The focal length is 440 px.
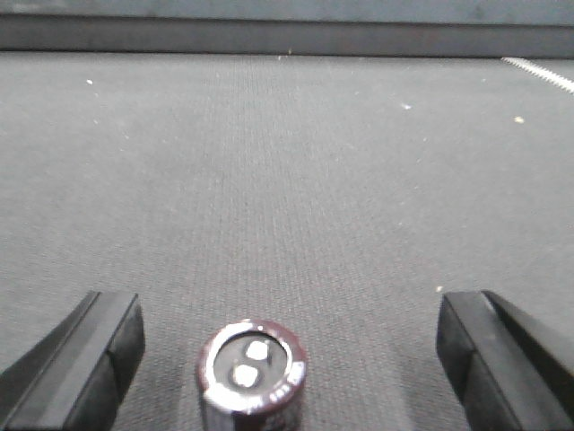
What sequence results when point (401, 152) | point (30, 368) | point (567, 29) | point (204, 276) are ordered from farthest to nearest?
point (567, 29) → point (401, 152) → point (204, 276) → point (30, 368)

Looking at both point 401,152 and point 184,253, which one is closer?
point 184,253

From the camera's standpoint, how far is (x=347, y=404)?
15.5 cm

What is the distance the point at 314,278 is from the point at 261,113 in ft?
0.687

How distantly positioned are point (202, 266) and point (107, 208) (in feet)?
0.243

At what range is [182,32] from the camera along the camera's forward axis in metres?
0.508

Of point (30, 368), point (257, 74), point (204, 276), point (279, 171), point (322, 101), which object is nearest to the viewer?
point (30, 368)

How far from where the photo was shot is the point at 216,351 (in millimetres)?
115

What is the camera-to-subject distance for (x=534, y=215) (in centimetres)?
27.1

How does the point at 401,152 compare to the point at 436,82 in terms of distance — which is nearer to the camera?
the point at 401,152

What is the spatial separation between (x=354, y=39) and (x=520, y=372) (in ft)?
1.688

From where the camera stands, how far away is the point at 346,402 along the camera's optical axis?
15.6 cm

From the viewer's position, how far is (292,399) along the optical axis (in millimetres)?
109

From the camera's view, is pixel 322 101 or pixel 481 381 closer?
pixel 481 381

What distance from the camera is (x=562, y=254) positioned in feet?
0.788

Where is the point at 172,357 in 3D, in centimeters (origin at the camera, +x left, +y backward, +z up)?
(4.2, -16.6, -5.8)

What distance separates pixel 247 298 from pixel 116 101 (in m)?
0.262

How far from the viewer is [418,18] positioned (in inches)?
21.06

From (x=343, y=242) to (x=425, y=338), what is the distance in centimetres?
6.8

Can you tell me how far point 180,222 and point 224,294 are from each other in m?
0.062

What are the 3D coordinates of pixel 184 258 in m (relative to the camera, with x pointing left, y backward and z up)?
(0.049, -0.216, -0.027)

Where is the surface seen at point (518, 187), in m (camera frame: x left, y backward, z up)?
(-0.158, -0.301, 0.010)

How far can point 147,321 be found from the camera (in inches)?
7.13
